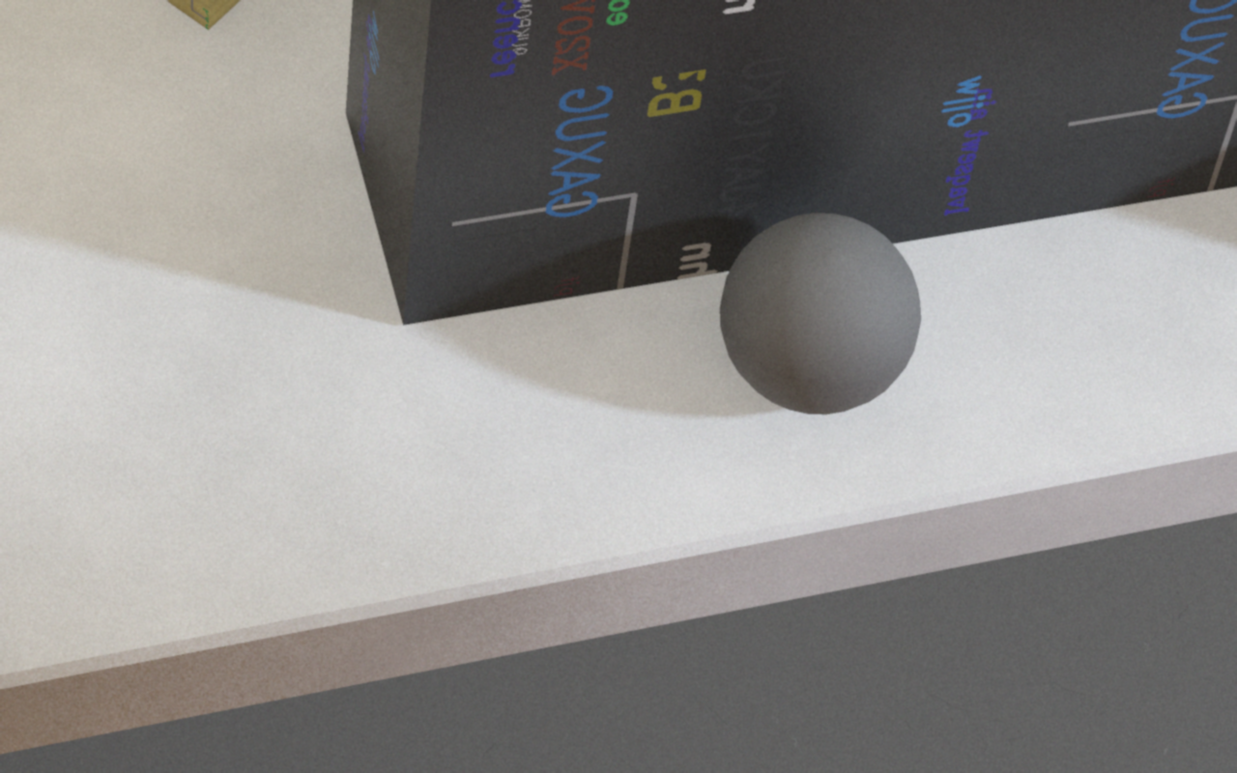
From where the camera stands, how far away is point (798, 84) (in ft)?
3.03

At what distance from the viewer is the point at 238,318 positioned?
959 mm

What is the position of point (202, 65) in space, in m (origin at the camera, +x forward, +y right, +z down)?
(0.992, -0.086, -0.066)

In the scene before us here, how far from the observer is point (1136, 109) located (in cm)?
96.1

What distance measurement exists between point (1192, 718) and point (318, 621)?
100.6 cm

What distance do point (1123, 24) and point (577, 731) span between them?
3.133ft

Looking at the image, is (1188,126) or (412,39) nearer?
(412,39)

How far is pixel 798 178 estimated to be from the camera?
951mm

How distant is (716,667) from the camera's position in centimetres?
188.0

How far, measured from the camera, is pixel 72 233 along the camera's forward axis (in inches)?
38.05

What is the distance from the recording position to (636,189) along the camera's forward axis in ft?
3.08

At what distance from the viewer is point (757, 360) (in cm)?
93.5

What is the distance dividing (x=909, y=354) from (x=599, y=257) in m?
0.07

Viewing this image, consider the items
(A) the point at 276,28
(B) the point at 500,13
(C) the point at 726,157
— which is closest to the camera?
(B) the point at 500,13

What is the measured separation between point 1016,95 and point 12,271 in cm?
20.3

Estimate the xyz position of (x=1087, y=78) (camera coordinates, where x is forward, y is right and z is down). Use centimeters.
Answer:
(94.7, 9.3, -6.1)

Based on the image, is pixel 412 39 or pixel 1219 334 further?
pixel 1219 334

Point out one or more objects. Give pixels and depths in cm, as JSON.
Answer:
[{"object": "ball", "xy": [819, 313], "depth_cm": 92.7}]
